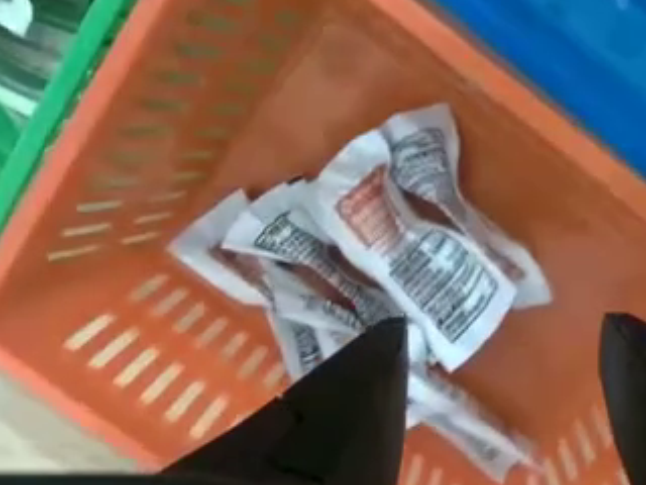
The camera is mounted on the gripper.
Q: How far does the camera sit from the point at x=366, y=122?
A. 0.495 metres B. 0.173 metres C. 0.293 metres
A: B
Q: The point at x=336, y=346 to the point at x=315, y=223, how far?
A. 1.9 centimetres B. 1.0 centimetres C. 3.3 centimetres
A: C
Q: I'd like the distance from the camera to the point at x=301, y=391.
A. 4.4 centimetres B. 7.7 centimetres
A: B
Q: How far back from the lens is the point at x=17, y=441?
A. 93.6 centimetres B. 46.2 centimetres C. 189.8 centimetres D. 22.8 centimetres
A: D
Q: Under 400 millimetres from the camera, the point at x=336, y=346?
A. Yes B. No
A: A
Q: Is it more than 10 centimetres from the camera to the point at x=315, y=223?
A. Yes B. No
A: A
